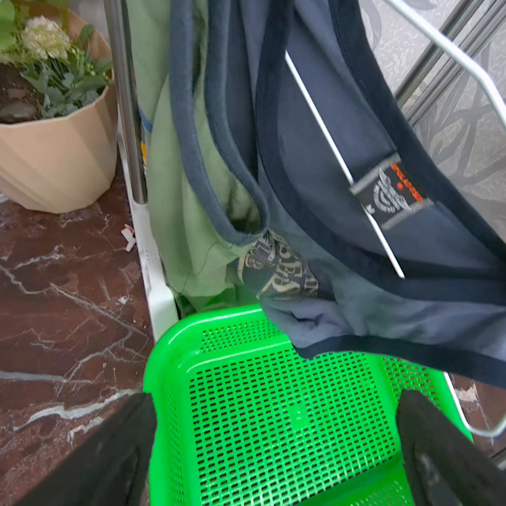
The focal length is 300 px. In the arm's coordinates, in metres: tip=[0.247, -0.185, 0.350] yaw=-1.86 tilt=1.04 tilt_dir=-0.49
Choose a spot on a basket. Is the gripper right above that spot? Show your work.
Basket: at (278, 429)
Going straight down, the gripper lands at: (185, 423)
Gap right in the image ~ 0.121 m
Gap up in the image ~ -0.006 m
Image right, in the arm's axes = (cos(yaw), sin(yaw)) = (cos(-1.86), sin(-1.86)) = (-0.285, -0.958)
Image up, in the arm's axes = (-sin(yaw), cos(yaw)) = (0.958, -0.285)
Move = gap right * image right + gap up * image up = 0.121 * (-0.285, -0.958) + (-0.006) * (0.958, -0.285) = (-0.040, -0.114) m
New position = tip + move = (0.247, -0.185) + (-0.040, -0.114) = (0.207, -0.299) m
Length of the move = sqrt((-0.040)**2 + (-0.114)**2) = 0.121 m
Lined up (within 0.02 m)? 0.121 >= 0.02, so no
